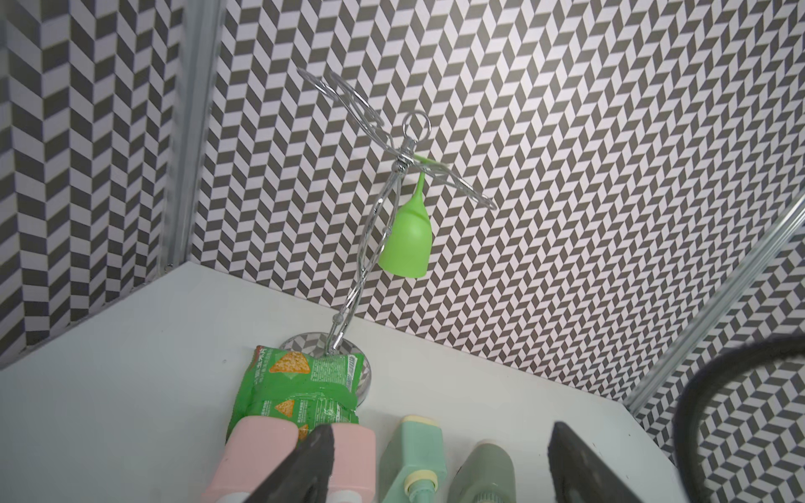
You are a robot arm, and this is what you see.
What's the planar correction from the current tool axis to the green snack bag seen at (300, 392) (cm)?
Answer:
Go 14.6 centimetres left and 17.7 centimetres down.
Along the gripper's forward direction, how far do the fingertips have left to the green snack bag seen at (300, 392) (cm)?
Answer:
16.8 centimetres along the approach axis.
